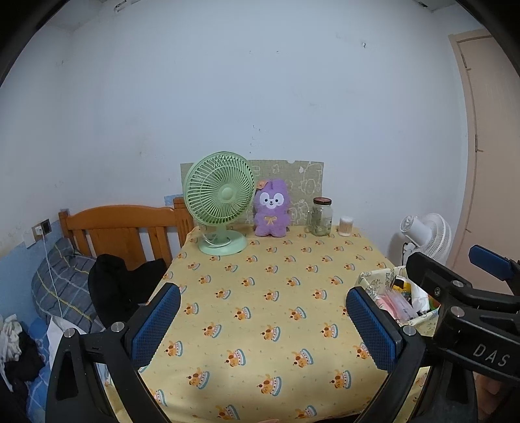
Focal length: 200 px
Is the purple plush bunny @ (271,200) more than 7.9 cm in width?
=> yes
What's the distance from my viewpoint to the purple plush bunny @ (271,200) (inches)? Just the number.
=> 29.4
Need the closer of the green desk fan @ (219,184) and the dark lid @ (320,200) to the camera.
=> green desk fan
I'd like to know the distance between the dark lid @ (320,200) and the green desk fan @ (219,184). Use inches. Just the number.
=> 15.6
